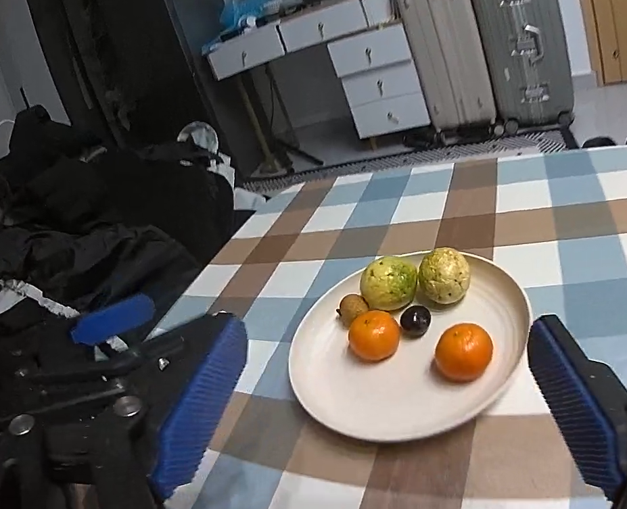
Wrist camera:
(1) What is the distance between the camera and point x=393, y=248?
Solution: Roughly 46.0 centimetres.
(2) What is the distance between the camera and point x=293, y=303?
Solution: Roughly 44.8 centimetres.
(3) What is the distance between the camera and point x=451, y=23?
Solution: Roughly 142.5 centimetres.
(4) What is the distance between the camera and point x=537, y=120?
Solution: Roughly 150.9 centimetres.
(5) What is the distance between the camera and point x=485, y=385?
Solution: Roughly 26.6 centimetres.
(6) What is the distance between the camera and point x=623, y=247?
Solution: Roughly 30.7 centimetres.
